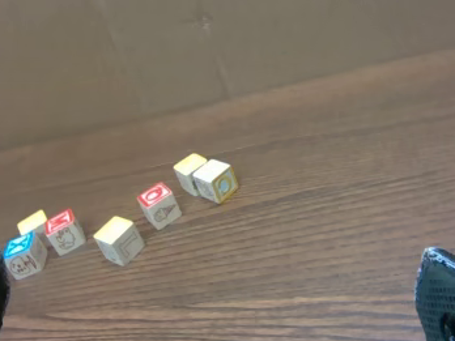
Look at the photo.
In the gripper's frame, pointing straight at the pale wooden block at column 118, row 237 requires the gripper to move down.
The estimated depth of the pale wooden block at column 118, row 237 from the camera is 390 millimeters.
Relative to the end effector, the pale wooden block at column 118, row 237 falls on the left.
